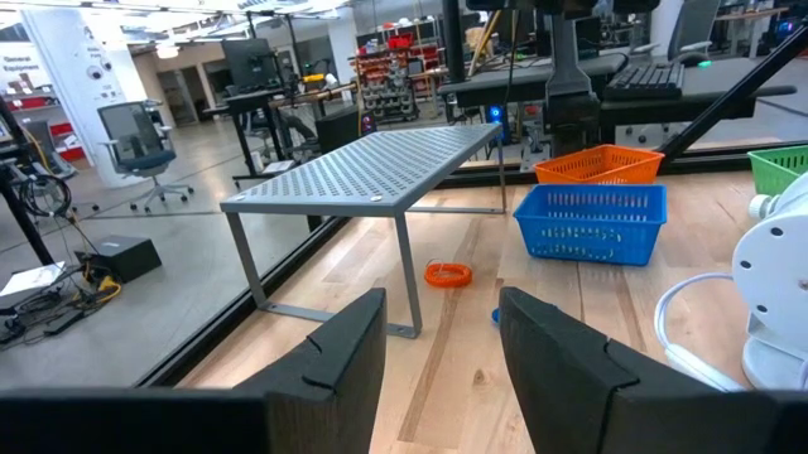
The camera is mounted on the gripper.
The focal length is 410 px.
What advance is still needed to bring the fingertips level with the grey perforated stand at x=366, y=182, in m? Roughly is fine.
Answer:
0.30 m
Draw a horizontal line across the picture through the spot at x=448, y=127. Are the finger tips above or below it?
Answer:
below
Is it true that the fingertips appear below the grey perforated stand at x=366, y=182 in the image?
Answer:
yes
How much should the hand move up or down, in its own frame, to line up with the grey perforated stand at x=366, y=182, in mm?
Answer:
39 mm down
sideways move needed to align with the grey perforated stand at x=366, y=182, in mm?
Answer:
52 mm left
